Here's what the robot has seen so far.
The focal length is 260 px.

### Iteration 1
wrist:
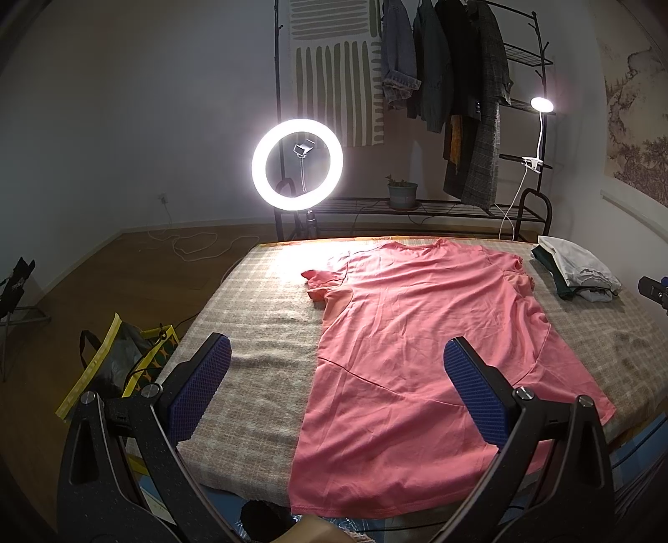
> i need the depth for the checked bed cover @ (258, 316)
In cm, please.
47.3 centimetres
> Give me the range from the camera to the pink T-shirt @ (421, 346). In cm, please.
36.9 centimetres
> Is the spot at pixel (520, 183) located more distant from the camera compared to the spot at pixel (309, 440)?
Yes
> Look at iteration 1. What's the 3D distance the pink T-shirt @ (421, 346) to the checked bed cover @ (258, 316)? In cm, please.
30.0 centimetres

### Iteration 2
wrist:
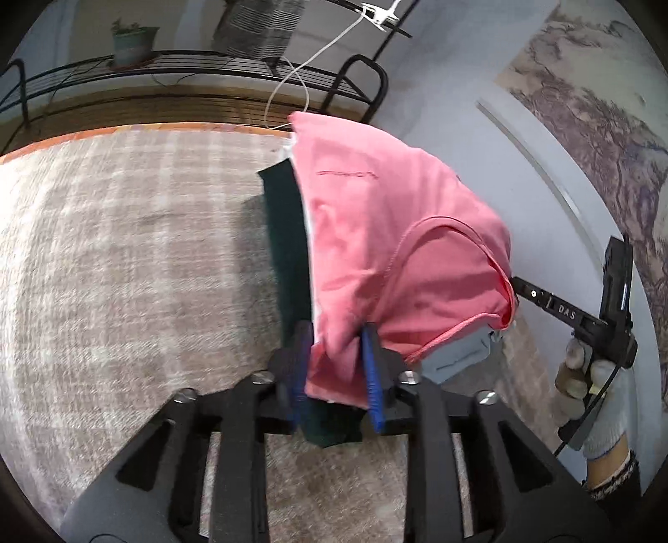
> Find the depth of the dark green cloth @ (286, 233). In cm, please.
16.9 centimetres
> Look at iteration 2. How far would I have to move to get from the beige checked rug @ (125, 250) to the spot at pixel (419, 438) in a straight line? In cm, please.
19.6 centimetres
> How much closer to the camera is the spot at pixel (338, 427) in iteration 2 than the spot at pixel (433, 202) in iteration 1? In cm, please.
120.8 centimetres
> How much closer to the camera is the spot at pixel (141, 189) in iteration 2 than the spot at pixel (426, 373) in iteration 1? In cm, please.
15.9 centimetres
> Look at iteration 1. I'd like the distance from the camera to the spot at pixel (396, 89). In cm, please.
78.7 centimetres
